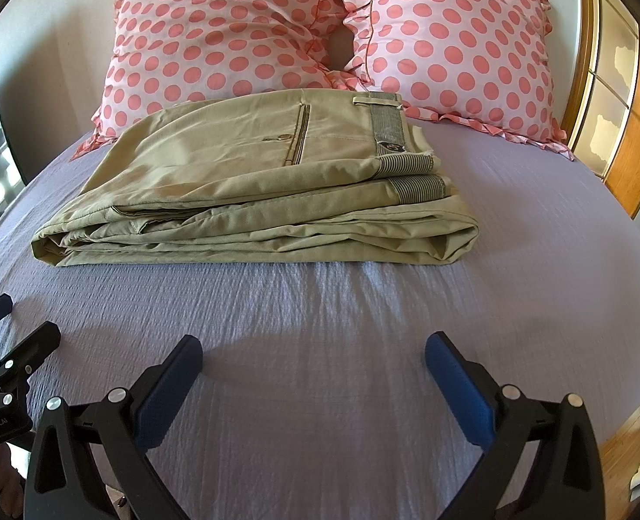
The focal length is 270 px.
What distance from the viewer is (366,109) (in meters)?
0.243

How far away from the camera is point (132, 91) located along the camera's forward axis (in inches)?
11.44

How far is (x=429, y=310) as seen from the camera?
12.7cm

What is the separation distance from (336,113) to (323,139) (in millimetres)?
60

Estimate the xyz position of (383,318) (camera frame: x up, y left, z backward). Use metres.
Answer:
(-0.028, -0.031, -0.124)

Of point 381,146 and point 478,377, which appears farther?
point 381,146

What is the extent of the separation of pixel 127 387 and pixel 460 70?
19.06 inches

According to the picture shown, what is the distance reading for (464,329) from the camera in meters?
0.118

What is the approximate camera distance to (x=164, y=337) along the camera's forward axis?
114 millimetres

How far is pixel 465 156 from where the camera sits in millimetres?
253

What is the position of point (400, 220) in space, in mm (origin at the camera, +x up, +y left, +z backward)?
(21, -43, -138)

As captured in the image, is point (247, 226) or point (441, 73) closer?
point (247, 226)

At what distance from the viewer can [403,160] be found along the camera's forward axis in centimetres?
13.9

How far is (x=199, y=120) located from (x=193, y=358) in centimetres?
24.8

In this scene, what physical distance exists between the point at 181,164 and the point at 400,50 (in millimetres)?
343

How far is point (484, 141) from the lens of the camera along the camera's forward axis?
11.70 inches

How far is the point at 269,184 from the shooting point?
0.133 meters

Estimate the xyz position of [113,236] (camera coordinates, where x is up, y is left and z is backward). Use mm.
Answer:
(15, 133, -135)

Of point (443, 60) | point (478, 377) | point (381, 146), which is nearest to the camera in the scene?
point (478, 377)

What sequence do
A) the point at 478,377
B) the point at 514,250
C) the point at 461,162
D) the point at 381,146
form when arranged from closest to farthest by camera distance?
the point at 478,377 → the point at 514,250 → the point at 381,146 → the point at 461,162

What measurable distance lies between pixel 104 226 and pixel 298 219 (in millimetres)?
129

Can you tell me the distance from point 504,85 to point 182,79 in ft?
1.616

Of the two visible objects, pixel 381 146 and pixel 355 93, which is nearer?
pixel 381 146
